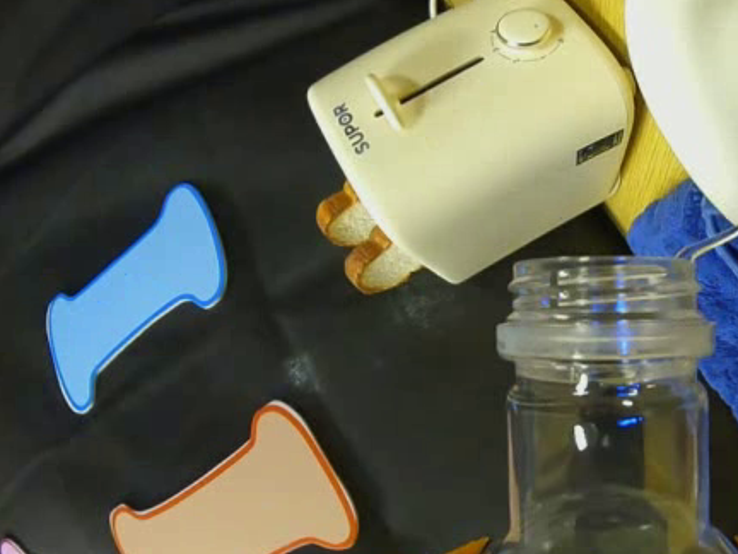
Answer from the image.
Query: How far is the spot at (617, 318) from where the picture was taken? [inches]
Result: 3.1 inches
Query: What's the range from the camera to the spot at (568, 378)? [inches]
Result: 3.2 inches
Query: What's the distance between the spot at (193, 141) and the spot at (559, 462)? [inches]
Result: 21.0 inches
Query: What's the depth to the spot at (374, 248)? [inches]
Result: 13.8 inches
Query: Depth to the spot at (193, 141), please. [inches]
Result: 20.9 inches
